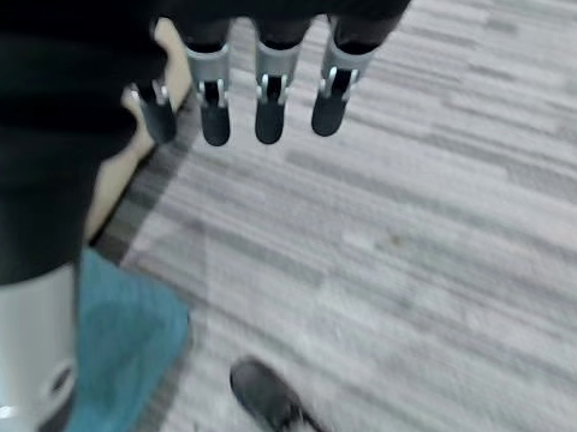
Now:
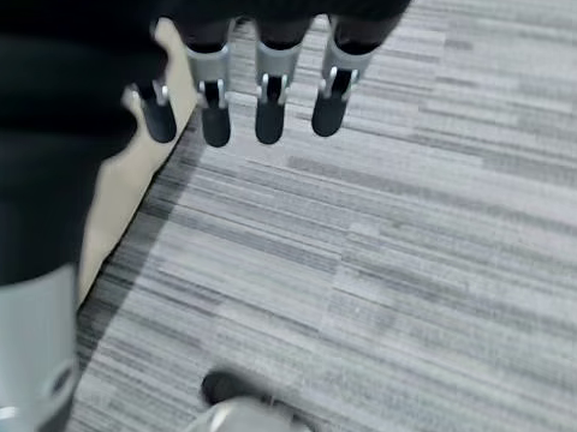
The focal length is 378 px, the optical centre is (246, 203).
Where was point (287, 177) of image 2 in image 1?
[283, 173]
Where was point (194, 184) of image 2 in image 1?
[183, 172]
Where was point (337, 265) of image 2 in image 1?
[323, 279]
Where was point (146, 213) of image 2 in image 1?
[130, 200]
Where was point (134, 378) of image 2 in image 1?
hidden
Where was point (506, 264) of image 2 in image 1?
[514, 298]
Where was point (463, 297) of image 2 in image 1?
[458, 329]
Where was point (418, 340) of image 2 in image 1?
[400, 372]
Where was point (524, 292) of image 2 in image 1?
[529, 332]
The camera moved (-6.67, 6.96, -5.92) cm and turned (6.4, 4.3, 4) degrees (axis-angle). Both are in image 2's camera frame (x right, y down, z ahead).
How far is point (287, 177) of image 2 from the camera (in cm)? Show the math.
Match in image 1: (283, 173)
Lens distortion: small
Corrected for the turn = (283, 173) rotated by (-6.4, -4.3, -4) degrees = (254, 214)
Parallax in y = 214 - 177 = 37 px
Pixels from centre = 214 - 203 = 11 px
Depth = (focal length * move down - pixels from centre * move ahead) / parallax = (378 * 6.96 - 11 * (-5.92)) / 37 = (2630.88 - (-65.12)) / 37 = 2696 / 37 = 72.9 cm
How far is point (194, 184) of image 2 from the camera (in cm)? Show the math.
Match in image 1: (183, 172)
Lens distortion: small
Corrected for the turn = (183, 172) rotated by (-6.4, -4.3, -4) degrees = (153, 220)
Parallax in x = 153 - 194 = -41 px
Pixels from centre = 153 - 246 = -93 px
Depth = (focal length * move right - pixels from centre * move ahead) / parallax = (378 * (-6.67) - (-93) * (-5.92)) / (-41) = (-2521.26 - 550.56) / (-41) = -3071.82 / (-41) = 74.9 cm
